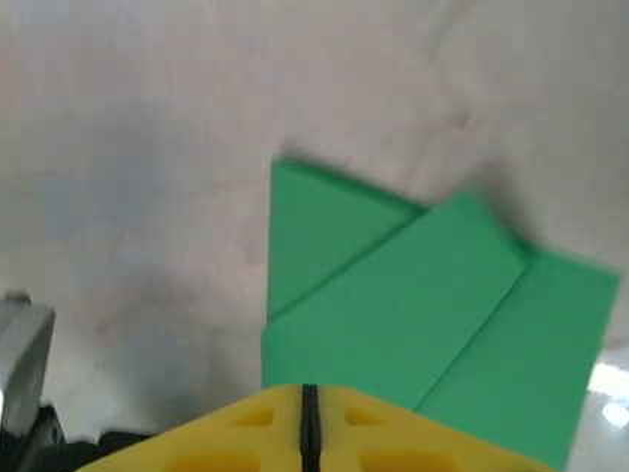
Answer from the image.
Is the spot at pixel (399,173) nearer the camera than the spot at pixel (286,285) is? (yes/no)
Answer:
Yes
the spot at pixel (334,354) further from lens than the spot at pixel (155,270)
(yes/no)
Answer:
No
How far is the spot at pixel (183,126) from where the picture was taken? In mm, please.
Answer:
That's 200 millimetres.
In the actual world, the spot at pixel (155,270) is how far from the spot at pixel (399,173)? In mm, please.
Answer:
132 millimetres or so.
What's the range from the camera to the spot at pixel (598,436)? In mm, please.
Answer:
126 millimetres or so.
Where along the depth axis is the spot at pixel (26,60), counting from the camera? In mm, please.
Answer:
279 millimetres.
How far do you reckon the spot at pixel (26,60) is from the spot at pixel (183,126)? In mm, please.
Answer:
About 133 millimetres apart.
